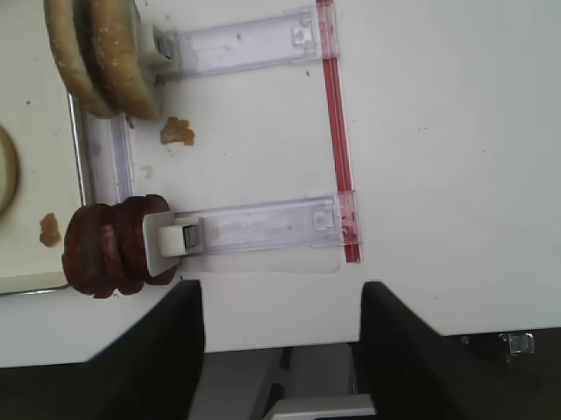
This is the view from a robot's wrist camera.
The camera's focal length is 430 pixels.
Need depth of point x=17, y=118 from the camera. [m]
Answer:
That's 0.333m.
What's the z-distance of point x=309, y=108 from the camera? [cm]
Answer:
Looks like 31.0cm.
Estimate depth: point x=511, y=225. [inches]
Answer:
Roughly 11.7in.
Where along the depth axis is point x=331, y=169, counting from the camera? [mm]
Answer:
I'd estimate 309mm.
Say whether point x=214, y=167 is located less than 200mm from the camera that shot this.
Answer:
No.
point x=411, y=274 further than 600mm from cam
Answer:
No.
